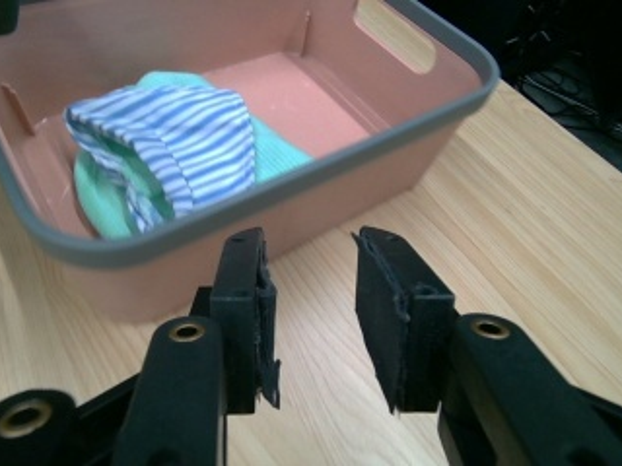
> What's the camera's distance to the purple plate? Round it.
I don't see any purple plate in this image.
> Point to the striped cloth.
(166, 134)
